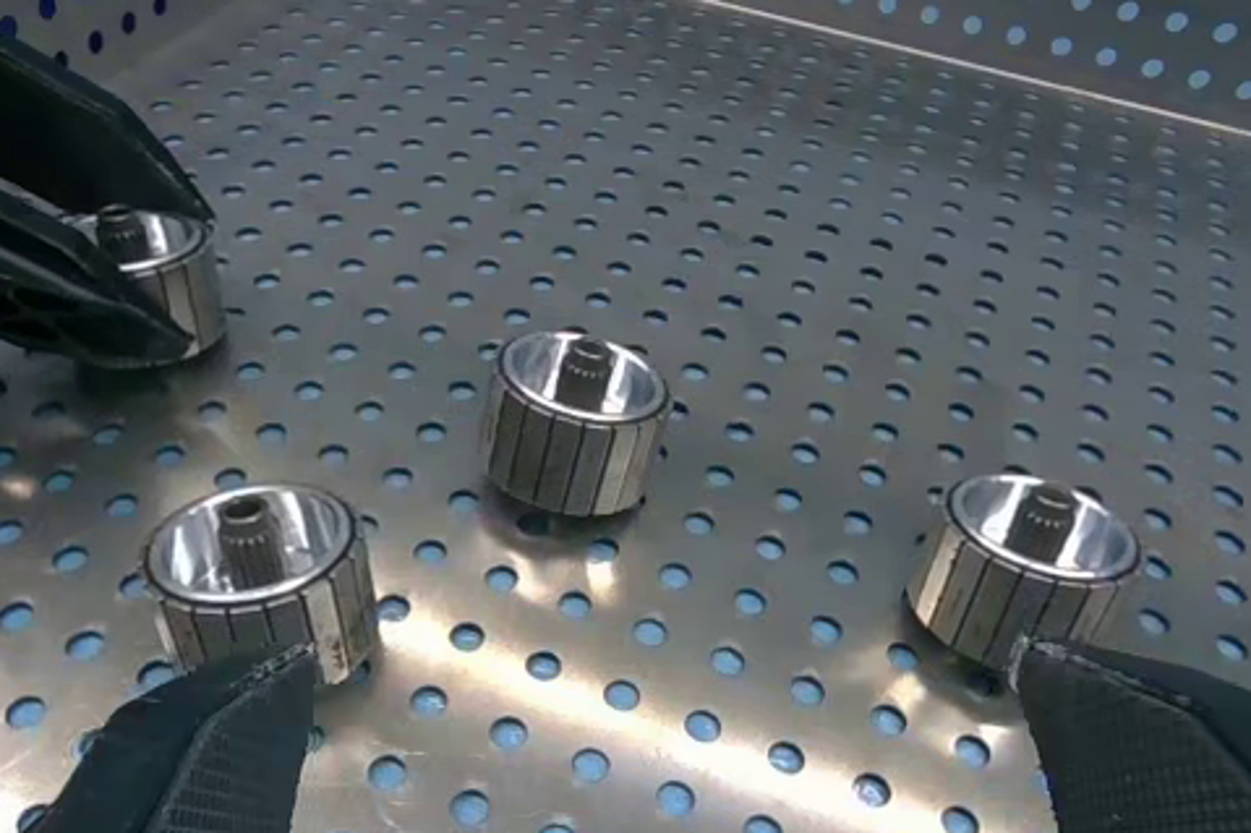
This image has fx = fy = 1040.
Planning a pinch grasp: is the metal roller at [578, 403] narrower than the 2 centimetres finger gap? Yes or no?
Answer: No
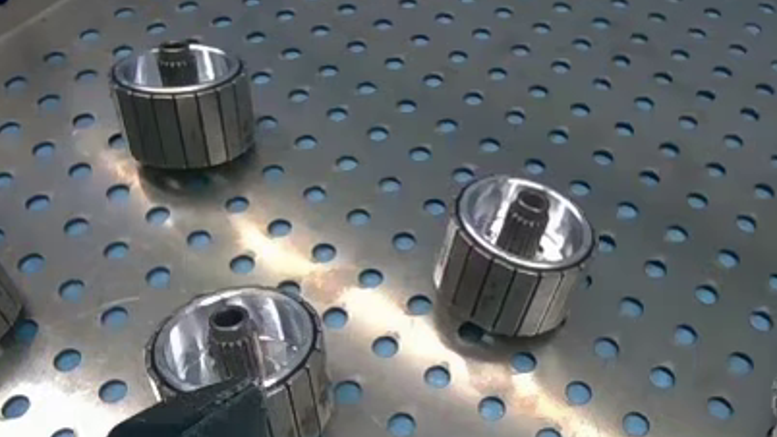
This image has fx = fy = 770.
Planning a pinch grasp: is the ribbed roller at [180, 91] narrower than the 1 centimetre finger gap? Yes or no?
Answer: No
